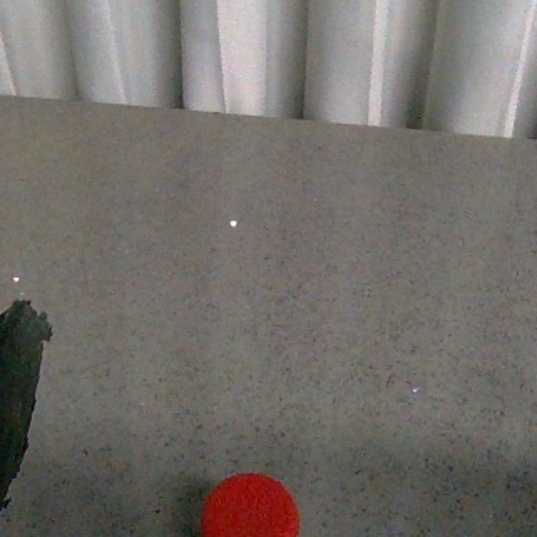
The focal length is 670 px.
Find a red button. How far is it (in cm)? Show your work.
Pixel: (251, 522)
Edges: (199, 525), (300, 525)
Size in the image = 300 - 199 = 101 px
True size ~ 3.9 cm
Depth = focal length * true size / size in the image = 670 * 3.9 / 101 = 25.9 cm
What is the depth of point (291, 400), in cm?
39.0
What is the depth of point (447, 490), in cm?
33.7
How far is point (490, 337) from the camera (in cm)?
43.6
